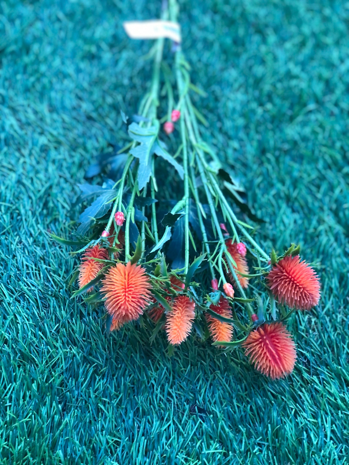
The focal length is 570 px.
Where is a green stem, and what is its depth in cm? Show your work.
Location: (186, 173)
Edge pixels: (179, 51), (186, 272)
Apparent span = sqrt((186 - 179)^2 + (272 - 51)^2) = 221 px
Real span ≈ 16.8 cm
Depth = focal length * real span / apparent span = 570 * 16.8 / 221 = 43.3 cm
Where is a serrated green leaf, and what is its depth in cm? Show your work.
Location: (168, 158)
Edge pixels: (154, 143), (183, 178)
Apparent span = sqrt((183 - 154)^2 + (178 - 143)^2) = 45 px
Real span ≈ 3.5 cm
Depth = focal length * real span / apparent span = 570 * 3.5 / 45 = 44.3 cm
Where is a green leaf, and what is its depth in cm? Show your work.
Location: (143, 150)
Edge pixels: (142, 188), (143, 127)
Apparent span = sqrt((143 - 142)^2 + (188 - 127)^2) = 61 px
Real span ≈ 4.6 cm
Depth = focal length * real span / apparent span = 570 * 4.6 / 61 = 43.0 cm
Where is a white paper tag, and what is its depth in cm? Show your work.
Location: (153, 30)
Edge pixels: (124, 28), (180, 31)
Apparent span = sqrt((180 - 124)^2 + (31 - 28)^2) = 56 px
Real span ≈ 5.3 cm
Depth = focal length * real span / apparent span = 570 * 5.3 / 56 = 53.9 cm
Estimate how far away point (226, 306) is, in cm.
38.5
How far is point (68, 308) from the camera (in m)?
0.416
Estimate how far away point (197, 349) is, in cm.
41.0
